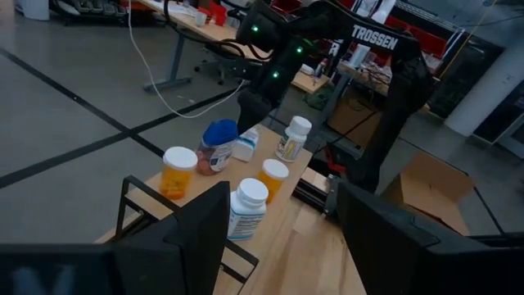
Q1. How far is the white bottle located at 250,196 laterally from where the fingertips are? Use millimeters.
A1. left 28 mm

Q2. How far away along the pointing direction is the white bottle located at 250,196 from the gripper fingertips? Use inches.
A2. around 7.5 in

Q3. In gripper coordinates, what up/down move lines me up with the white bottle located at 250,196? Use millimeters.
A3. down 109 mm

